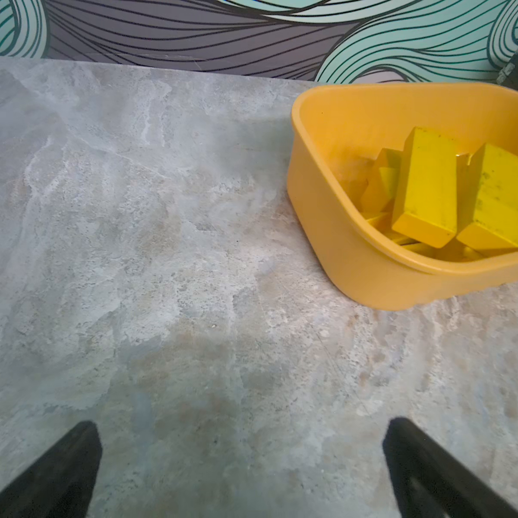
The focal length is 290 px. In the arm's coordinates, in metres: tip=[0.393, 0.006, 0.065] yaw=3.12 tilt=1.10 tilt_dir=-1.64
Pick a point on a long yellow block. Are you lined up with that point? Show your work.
Long yellow block: pixel (494, 207)
Going straight down, the gripper lands at: (231, 447)
Gap right in the image ≈ 0.146 m
Gap up in the image ≈ 0.107 m
Image right, in the arm's axes = (cos(yaw), sin(yaw)) = (cos(3.12), sin(3.12)) = (-1.000, 0.022)
Image up, in the arm's axes = (-sin(yaw), cos(yaw)) = (-0.022, -1.000)
Move = gap right × image right + gap up × image up = 0.146 × (-1.000, 0.022) + 0.107 × (-0.022, -1.000) = (-0.148, -0.104) m
Goal = tip + move = (0.393, 0.006) + (-0.148, -0.104) = (0.245, -0.098) m
Length of the move = √((-0.148)² + (-0.104)²) = 0.181 m
Lined up (within 0.02 m)? 0.181 ≥ 0.02, so no
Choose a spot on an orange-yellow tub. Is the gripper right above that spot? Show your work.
Orange-yellow tub: pixel (355, 119)
Going straight down, the gripper lands at: (231, 447)
Gap right in the image ≈ 0.093 m
Gap up in the image ≈ 0.208 m
Image right, in the arm's axes = (cos(yaw), sin(yaw)) = (cos(3.12), sin(3.12)) = (-1.000, 0.022)
Image up, in the arm's axes = (-sin(yaw), cos(yaw)) = (-0.022, -1.000)
Move = gap right × image right + gap up × image up = 0.093 × (-1.000, 0.022) + 0.208 × (-0.022, -1.000) = (-0.098, -0.206) m
Goal = tip + move = (0.393, 0.006) + (-0.098, -0.206) = (0.295, -0.200) m
Length of the move = √((-0.098)² + (-0.206)²) = 0.228 m
Lined up (within 0.02 m)? 0.228 ≥ 0.02, so no
